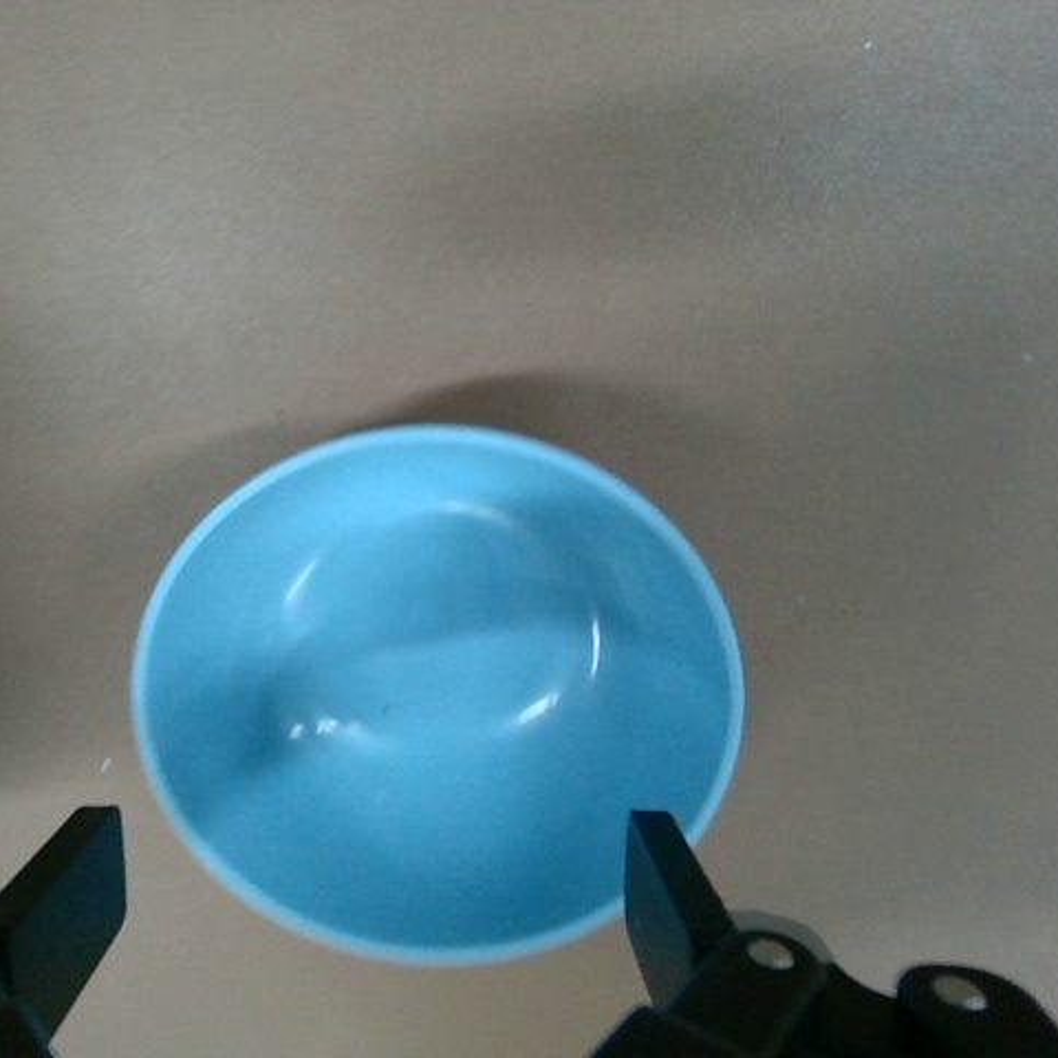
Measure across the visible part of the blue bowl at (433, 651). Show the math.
Real size: about 13.4 cm
Edge pixels: (230, 887), (640, 498)
Apparent size = sqrt((640 - 230)^2 + (887 - 498)^2) = 565 px
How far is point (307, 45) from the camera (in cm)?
19.2
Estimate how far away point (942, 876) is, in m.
0.268
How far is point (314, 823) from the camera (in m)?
0.230
